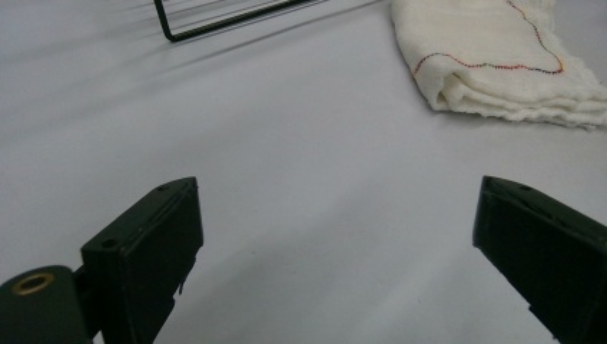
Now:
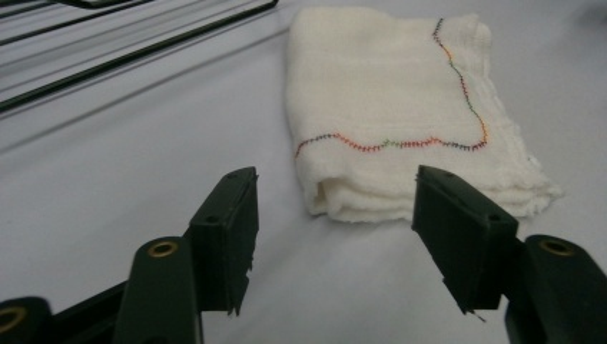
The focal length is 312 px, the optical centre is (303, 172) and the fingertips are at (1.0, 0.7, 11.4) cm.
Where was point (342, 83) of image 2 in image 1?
[443, 25]
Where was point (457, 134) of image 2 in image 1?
[538, 63]
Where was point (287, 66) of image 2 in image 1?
[393, 18]
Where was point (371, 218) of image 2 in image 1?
[482, 111]
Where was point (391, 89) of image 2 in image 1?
[481, 31]
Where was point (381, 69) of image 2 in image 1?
[471, 18]
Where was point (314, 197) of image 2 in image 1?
[438, 92]
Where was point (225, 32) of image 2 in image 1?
out of view
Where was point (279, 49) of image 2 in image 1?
[381, 10]
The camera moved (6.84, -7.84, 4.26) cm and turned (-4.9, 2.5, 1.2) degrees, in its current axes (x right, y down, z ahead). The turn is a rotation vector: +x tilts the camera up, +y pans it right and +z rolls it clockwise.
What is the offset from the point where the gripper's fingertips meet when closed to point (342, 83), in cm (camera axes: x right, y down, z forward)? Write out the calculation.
Match in image 1: (443, 25)
Lens distortion: small
With the camera's turn undone = (443, 25) rotated by (4.9, -2.5, -1.2) degrees = (429, -9)
Shift in y = -9 - 83 = -92 px
Pixels from centre = -9 - 172 = -181 px
Depth = (focal length × move down - pixels from centre × move ahead) / shift = (312 × (-7.84) - (-181) × 4.26) / (-92) = (-2446.08 - (-771.06)) / (-92) = -1675.02 / (-92) = 18.2 cm
Right of the camera = (x - centre x) × depth / focal length = (342 - 303) × 18.2 / 312 = 2.3 cm
Down from the camera = (y - centre y) × depth / focal length = (83 - 172) × 18.2 / 312 = -5.2 cm
From the fingertips = (right, down, depth) - fingertips = (2.3, -5.2, 18.2) - (1.0, 0.7, 11.4) = (1.3, -5.9, 6.8) cm
Would the fingertips close on that exact spot? no
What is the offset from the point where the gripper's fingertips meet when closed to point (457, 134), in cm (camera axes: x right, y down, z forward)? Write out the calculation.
Match in image 1: (538, 63)
Lens distortion: small
With the camera's turn undone = (538, 63) rotated by (4.9, -2.5, -1.2) degrees = (522, 31)
Shift in y = 31 - 134 = -103 px
Pixels from centre = 31 - 172 = -141 px
Depth = (focal length × move down - pixels from centre × move ahead) / shift = (312 × (-7.84) - (-141) × 4.26) / (-103) = (-2446.08 - (-600.66)) / (-103) = -1845.42 / (-103) = 17.9 cm
Right of the camera = (x - centre x) × depth / focal length = (457 - 303) × 17.9 / 312 = 8.8 cm
Down from the camera = (y - centre y) × depth / focal length = (134 - 172) × 17.9 / 312 = -2.2 cm
From the fingertips = (right, down, depth) - fingertips = (8.8, -2.2, 17.9) - (1.0, 0.7, 11.4) = (7.8, -2.9, 6.5) cm
Would the fingertips close on that exact spot? no
